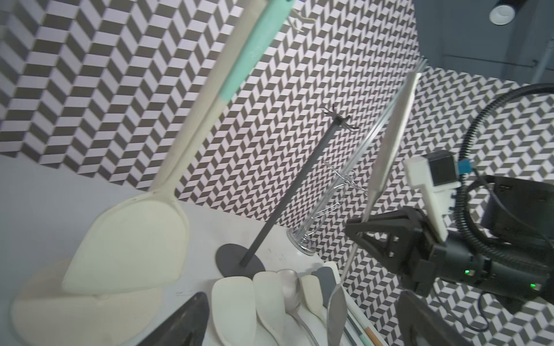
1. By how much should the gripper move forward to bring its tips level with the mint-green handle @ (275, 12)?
approximately 159 millimetres
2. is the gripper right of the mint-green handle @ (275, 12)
yes
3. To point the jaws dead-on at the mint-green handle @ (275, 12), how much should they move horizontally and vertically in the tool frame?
16 millimetres to the left, 140 millimetres up
